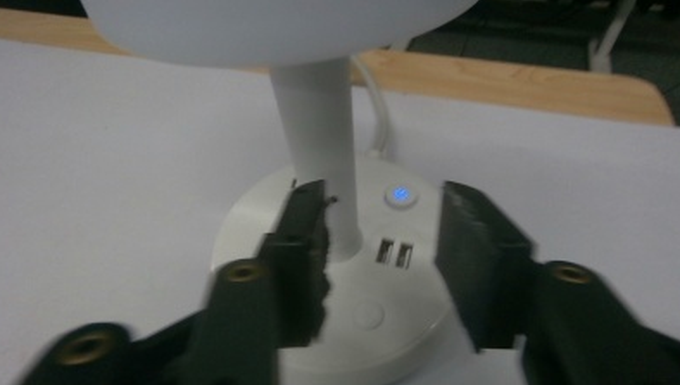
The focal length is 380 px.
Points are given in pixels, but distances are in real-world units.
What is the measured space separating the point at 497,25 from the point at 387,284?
1.71 metres

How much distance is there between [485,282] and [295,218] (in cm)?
4.3

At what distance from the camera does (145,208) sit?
0.23 meters

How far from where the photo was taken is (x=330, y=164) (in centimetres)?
12.5

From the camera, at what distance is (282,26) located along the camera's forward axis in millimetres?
62

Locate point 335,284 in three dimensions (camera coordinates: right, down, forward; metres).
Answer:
(-0.002, 0.038, 0.157)

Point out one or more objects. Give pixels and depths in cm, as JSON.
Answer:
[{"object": "lit blue button", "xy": [399, 194], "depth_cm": 18.4}, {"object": "stem", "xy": [321, 151], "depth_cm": 12.0}]

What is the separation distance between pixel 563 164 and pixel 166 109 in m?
0.29

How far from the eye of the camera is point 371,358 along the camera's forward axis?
5.41 inches

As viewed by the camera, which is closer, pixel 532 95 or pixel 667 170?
pixel 667 170

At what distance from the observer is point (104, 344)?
5.9 cm

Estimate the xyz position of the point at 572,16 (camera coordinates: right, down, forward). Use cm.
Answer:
(98.0, -74.3, 155.5)

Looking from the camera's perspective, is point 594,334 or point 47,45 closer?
point 594,334

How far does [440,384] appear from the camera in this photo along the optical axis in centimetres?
15.7

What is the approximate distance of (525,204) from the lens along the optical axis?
217 millimetres

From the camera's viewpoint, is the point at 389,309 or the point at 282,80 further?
the point at 389,309

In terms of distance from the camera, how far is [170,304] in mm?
188

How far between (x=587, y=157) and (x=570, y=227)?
6.1 cm
